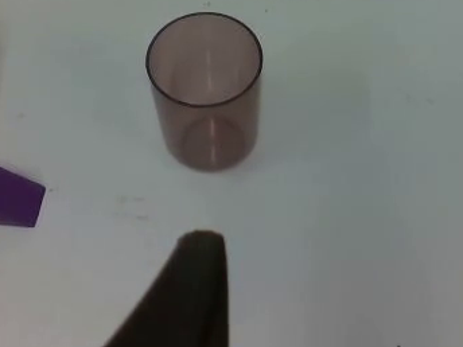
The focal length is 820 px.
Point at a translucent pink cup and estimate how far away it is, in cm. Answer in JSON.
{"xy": [203, 58], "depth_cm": 52.7}
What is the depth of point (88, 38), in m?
0.625
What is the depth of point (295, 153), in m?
0.565
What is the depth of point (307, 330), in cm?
49.1
